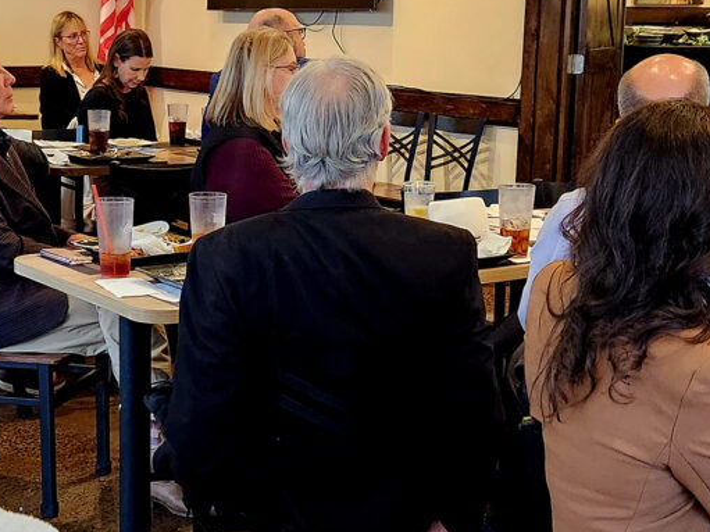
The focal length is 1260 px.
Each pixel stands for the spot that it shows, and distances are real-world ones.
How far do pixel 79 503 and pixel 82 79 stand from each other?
12.3 feet

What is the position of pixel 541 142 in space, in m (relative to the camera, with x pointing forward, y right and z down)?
(6.33, 0.92, -0.61)

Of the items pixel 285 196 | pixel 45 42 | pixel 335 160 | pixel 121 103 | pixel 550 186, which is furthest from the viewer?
pixel 45 42

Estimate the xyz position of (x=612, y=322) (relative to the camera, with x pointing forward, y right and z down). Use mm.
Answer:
(1689, 337, 75)

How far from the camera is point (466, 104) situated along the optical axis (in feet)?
22.1

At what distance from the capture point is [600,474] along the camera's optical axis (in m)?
1.67

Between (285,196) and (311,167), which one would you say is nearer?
(311,167)

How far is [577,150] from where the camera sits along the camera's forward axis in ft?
20.9

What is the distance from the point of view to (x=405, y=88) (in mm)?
7080

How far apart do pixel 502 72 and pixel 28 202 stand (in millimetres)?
3520

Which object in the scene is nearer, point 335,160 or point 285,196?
point 335,160

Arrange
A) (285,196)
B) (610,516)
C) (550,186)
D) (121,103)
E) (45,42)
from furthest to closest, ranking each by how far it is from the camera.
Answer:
(45,42), (121,103), (550,186), (285,196), (610,516)

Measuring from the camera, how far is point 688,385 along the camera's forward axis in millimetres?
1591

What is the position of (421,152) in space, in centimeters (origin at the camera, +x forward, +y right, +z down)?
(708, 37, -63)

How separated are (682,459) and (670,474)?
4 centimetres

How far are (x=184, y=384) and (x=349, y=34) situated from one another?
538 centimetres

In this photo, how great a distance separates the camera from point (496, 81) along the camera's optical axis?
21.6 ft

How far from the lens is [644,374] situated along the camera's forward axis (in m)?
1.64

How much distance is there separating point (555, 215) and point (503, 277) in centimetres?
31

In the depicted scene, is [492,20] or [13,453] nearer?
[13,453]

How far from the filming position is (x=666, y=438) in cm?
160

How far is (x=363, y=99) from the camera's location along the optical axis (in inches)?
95.7

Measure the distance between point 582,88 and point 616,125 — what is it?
4.55 m
